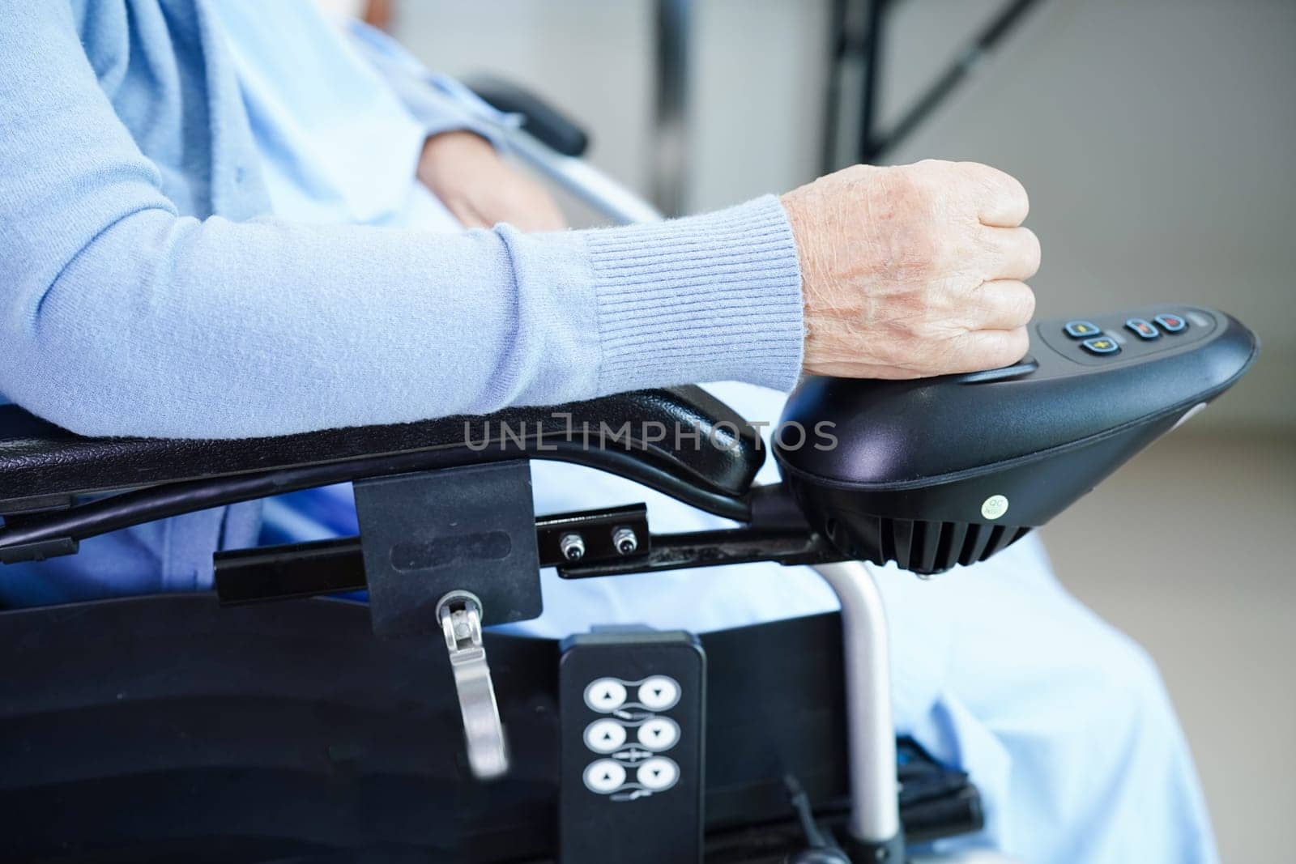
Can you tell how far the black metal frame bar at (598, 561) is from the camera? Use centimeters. It's 50.8 cm away.
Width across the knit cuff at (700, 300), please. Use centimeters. 7.3 cm, roughly.
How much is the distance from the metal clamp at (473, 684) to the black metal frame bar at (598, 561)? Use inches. My estimate is 2.8 in.
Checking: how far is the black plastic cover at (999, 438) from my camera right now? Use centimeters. Somewhere near 46.7 cm.
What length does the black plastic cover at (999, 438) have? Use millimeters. 176 mm.
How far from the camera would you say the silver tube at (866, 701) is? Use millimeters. The silver tube at (866, 701) sits about 532 mm away.
